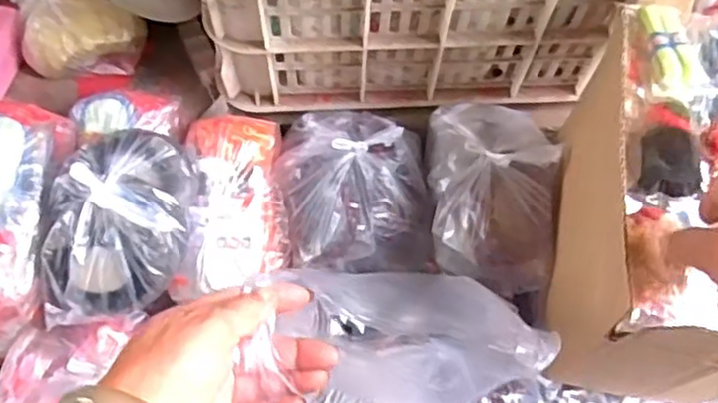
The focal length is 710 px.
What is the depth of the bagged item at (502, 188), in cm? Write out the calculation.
Edge pixels: (496, 104), (497, 293)
Physical size ~ 16.8 cm
Size in pixels = sqrt((497 - 496)**2 + (293 - 104)**2) = 189 px
Depth = focal length * physical size / size in pixels = 710 * 16.8 / 189 = 63.1 cm
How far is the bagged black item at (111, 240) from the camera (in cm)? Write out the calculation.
Edge pixels: (120, 130), (120, 314)
Physical size ~ 14.8 cm
Size in pixels = 314 - 130 = 184 px
Depth = focal length * physical size / size in pixels = 710 * 14.8 / 184 = 57.1 cm
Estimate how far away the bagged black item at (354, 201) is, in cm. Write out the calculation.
Edge pixels: (354, 111), (354, 272)
Physical size ~ 14.5 cm
Size in pixels = 272 - 111 = 161 px
Depth = focal length * physical size / size in pixels = 710 * 14.5 / 161 = 63.9 cm
